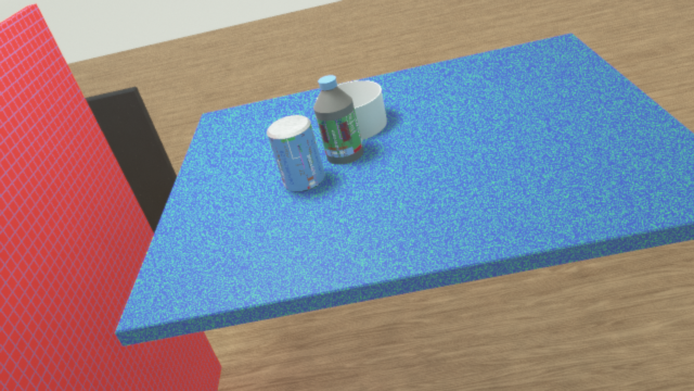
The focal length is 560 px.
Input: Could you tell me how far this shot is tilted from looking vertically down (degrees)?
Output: 57
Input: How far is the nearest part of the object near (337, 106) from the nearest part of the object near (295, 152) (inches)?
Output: 1
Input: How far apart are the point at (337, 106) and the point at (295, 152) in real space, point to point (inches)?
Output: 4
